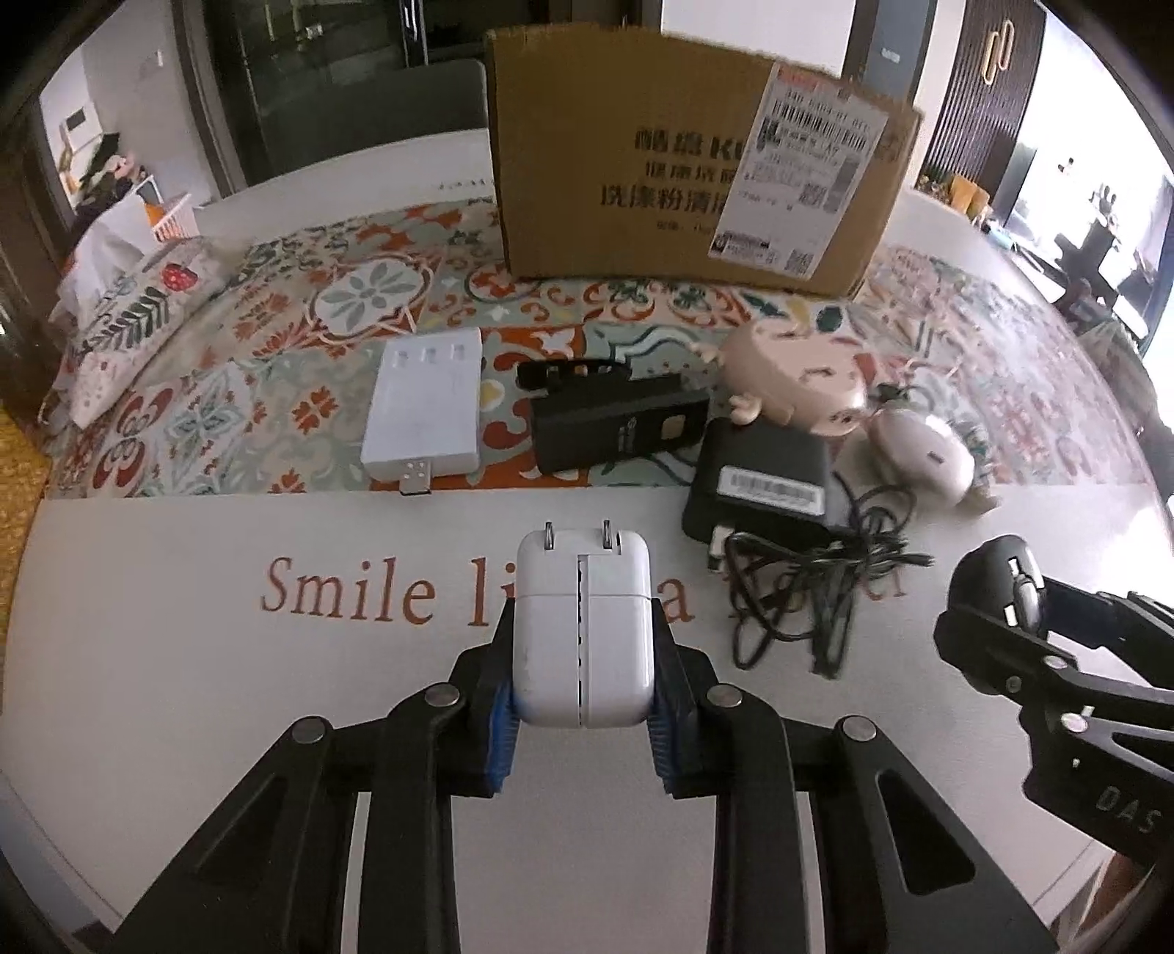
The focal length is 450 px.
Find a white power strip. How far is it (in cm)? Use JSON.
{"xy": [425, 402], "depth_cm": 18.1}
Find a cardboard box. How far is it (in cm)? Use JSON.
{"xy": [633, 144], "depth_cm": 16.8}
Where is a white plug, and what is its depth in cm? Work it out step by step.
Position in the image: (585, 584)
Opposite edges: (514, 624), (651, 624)
Apparent size = 651 - 514 = 137 px
Physical size ≈ 2.8 cm
Depth = focal length · physical size / apparent size = 450 · 2.8 / 137 = 9.2 cm
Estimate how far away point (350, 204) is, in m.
0.340
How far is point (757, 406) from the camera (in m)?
0.164
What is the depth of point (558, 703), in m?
0.080
